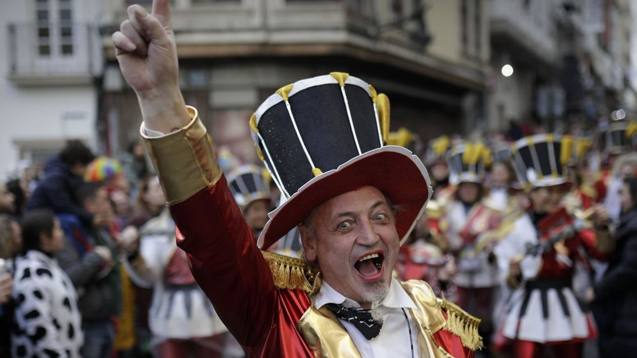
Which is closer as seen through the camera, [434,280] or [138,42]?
[138,42]

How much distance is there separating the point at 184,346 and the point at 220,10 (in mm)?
11346

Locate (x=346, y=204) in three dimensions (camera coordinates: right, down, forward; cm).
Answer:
(10, 9, 227)

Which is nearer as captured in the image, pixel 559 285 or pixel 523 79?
pixel 559 285

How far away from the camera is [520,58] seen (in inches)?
1219

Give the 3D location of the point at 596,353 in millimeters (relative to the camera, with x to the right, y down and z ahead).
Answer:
(3404, 2127, 7768)

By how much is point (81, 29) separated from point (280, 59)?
4.65 meters

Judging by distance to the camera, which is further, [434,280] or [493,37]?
[493,37]

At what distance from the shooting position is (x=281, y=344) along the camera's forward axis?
2.19 meters

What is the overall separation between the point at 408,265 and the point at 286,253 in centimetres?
121

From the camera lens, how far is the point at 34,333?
4100mm

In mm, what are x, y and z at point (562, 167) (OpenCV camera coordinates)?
(2062, -95, 5402)

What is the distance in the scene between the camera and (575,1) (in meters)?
41.4

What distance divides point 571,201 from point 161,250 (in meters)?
3.84

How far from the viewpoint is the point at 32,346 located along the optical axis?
13.4ft

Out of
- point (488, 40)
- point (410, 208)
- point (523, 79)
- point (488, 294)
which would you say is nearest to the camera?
point (410, 208)

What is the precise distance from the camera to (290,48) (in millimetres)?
15140

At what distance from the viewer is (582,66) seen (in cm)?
4144

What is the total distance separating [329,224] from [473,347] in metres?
0.82

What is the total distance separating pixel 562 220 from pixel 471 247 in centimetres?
208

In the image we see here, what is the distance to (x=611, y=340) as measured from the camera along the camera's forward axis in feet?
16.1

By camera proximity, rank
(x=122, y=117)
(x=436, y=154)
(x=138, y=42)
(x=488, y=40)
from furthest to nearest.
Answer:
(x=488, y=40), (x=122, y=117), (x=436, y=154), (x=138, y=42)

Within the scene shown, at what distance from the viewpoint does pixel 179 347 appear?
5.20 meters
